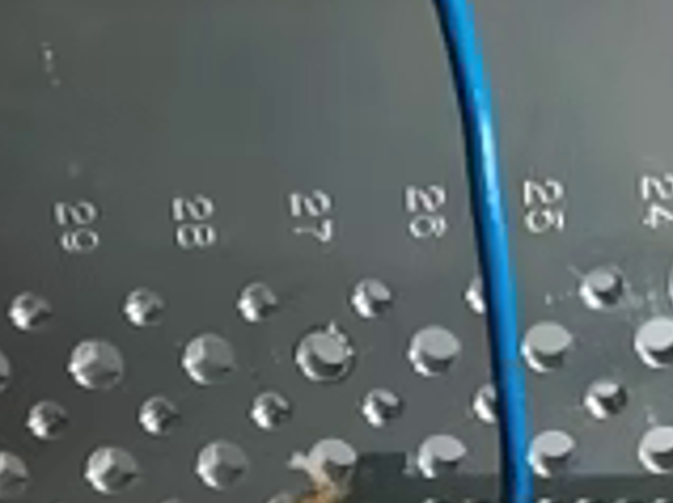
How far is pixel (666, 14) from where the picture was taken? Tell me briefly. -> The depth is 20.6 centimeters.
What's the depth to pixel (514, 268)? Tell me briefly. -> About 21.9 centimeters from the camera.
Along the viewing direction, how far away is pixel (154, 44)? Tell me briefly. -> Its depth is about 22.1 centimeters.
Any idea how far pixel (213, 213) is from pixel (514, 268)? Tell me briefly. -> About 5.2 centimeters apart.
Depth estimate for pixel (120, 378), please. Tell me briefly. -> Around 23.5 centimeters.
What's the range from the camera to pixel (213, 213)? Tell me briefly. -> I'd say 22.6 centimeters.
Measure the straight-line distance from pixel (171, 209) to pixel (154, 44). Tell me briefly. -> Somewhere around 2.7 centimeters.
